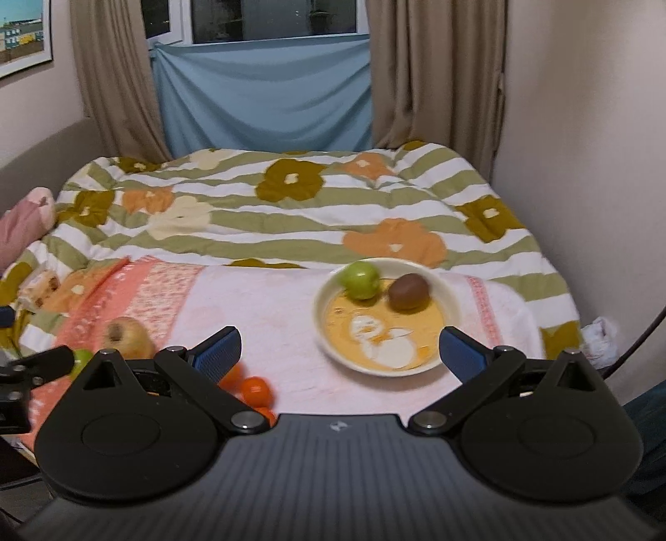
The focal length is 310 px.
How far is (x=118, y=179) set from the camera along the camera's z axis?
3.709ft

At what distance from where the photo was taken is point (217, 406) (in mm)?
61

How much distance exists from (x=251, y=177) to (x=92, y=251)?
2.167ft

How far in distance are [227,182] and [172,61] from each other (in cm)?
86.8

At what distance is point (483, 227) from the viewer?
89.2cm

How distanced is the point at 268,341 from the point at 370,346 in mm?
131

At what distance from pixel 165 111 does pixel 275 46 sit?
0.69m

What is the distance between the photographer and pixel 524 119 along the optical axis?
41.13 inches

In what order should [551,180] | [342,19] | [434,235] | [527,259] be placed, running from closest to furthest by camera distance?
[527,259]
[434,235]
[551,180]
[342,19]

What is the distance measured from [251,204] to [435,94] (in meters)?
0.89

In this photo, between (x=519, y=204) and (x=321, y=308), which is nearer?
(x=321, y=308)

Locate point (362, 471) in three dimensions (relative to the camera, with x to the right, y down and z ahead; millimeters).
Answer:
(4, 36, 43)

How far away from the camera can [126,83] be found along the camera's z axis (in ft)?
3.61

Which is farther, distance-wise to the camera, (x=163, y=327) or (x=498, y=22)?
(x=498, y=22)

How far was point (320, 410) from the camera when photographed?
311mm

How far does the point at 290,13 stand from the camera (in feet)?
3.87

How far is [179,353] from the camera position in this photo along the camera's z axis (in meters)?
0.09

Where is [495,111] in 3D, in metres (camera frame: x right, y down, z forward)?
(0.745, -0.683, 1.214)

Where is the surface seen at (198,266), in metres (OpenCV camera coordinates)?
(-0.244, 0.019, 0.509)

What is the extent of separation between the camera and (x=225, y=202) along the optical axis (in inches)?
39.69

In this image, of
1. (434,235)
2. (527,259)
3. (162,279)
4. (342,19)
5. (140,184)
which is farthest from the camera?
(342,19)

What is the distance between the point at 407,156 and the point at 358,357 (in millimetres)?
1062

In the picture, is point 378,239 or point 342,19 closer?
point 378,239
